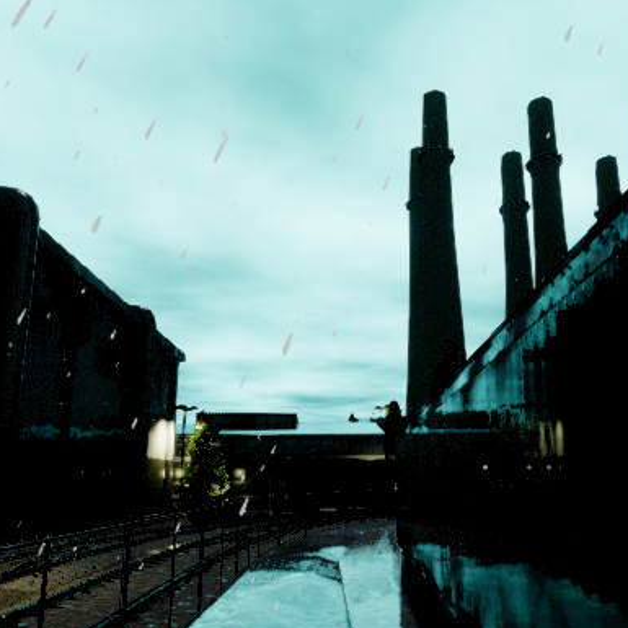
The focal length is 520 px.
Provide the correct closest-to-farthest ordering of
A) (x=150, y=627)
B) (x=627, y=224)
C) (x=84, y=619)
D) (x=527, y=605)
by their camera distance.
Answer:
(x=627, y=224) < (x=527, y=605) < (x=150, y=627) < (x=84, y=619)

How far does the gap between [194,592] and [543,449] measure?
11370 millimetres

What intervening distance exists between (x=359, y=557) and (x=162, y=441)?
3756 centimetres

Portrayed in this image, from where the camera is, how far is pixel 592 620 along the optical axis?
2307 millimetres

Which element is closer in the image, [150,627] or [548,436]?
[548,436]

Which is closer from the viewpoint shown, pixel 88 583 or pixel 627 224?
pixel 627 224

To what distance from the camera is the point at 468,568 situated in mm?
4994

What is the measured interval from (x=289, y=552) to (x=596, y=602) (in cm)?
1915

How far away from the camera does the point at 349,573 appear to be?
13653 mm

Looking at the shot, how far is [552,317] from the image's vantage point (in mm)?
3068

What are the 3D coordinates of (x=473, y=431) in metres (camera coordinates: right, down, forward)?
(1.60, 1.19, 4.97)

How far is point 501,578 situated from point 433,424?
3712 millimetres

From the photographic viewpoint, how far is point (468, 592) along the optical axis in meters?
4.96

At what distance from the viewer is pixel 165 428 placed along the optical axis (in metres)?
51.6

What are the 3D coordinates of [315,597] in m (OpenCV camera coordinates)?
(0.01, 7.30, 12.58)

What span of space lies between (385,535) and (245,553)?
7440mm

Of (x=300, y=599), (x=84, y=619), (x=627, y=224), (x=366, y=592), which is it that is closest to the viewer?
(x=627, y=224)

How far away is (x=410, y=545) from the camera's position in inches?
402

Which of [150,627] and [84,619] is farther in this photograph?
[84,619]

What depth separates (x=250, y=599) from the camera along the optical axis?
1160 cm

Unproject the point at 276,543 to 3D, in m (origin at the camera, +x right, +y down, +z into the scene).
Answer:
(-1.64, 10.07, 21.88)

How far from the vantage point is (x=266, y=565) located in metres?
16.5

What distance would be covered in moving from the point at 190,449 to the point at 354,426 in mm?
20206
